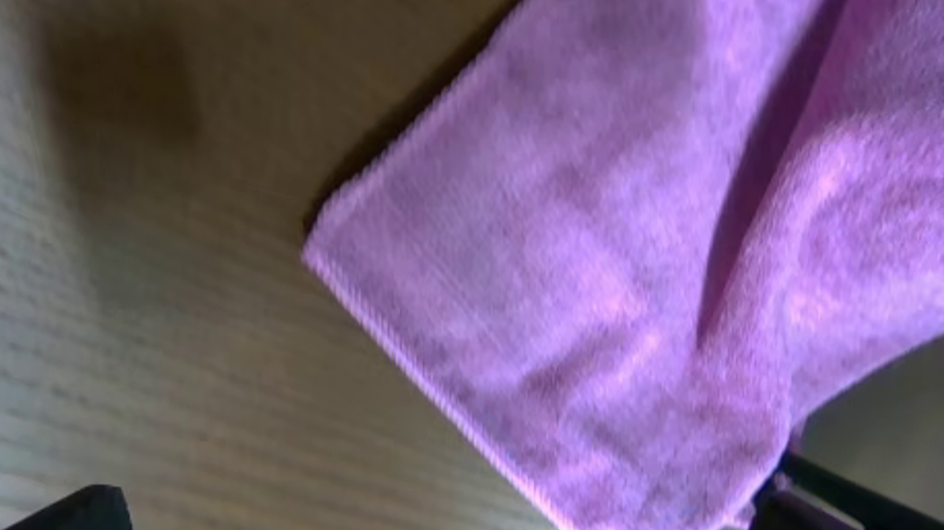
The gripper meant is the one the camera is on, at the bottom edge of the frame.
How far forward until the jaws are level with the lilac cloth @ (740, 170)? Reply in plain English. Ignoring sideways offset, the lilac cloth @ (740, 170) is ahead of the fingertips along the gripper's axis by 0.141 metres.
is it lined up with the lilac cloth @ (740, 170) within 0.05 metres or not no
